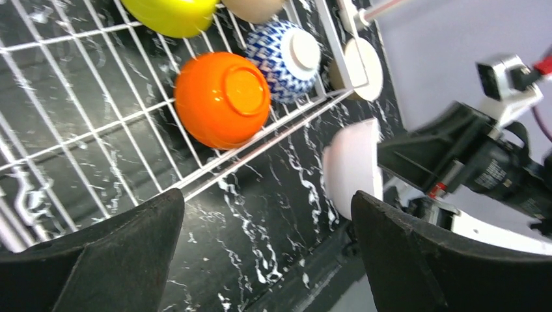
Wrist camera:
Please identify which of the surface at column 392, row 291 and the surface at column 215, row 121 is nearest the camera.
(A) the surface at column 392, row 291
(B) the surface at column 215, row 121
(A) the surface at column 392, row 291
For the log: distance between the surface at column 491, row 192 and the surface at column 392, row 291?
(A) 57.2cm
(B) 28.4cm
(B) 28.4cm
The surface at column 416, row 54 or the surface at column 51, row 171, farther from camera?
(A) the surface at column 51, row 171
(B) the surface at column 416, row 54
(B) the surface at column 416, row 54
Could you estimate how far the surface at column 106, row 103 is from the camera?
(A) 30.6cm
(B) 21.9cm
(A) 30.6cm
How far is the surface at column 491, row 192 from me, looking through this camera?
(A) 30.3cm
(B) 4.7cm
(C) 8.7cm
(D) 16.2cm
(A) 30.3cm
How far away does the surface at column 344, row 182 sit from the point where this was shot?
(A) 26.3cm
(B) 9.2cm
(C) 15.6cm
(A) 26.3cm
